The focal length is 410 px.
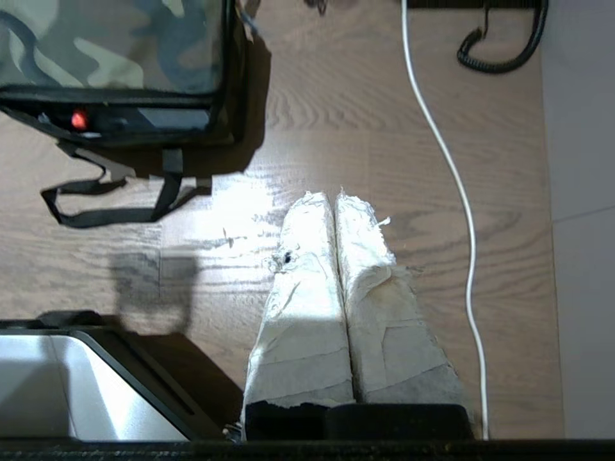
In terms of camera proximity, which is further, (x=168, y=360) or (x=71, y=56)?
(x=168, y=360)

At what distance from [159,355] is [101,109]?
361mm

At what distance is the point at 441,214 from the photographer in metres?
0.64

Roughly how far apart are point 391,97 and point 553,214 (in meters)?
0.31

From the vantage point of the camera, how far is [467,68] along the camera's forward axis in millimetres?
669

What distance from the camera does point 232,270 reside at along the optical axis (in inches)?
24.95

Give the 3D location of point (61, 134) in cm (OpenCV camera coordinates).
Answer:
(-30.8, -12.0, 50.6)

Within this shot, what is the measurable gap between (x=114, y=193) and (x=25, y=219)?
153mm

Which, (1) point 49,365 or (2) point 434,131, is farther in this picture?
(2) point 434,131

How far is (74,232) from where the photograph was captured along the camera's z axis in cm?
64.3

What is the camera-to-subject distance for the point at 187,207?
64.6 centimetres

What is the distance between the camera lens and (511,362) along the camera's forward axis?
616 millimetres

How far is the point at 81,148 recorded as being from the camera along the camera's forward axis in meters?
0.53

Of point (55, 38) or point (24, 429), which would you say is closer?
point (24, 429)

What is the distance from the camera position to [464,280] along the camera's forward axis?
63.0cm

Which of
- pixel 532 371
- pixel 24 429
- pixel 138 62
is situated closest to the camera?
pixel 24 429

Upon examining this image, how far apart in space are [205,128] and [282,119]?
182mm

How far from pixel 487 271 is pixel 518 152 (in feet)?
0.64

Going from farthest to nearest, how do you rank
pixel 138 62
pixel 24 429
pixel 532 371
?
pixel 532 371 > pixel 138 62 > pixel 24 429

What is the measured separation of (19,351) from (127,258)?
27.9 cm

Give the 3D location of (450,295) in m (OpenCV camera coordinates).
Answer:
(0.215, 0.098, 0.627)

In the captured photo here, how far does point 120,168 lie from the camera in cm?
64.4

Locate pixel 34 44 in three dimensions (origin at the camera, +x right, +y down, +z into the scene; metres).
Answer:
(-0.332, -0.227, 0.491)
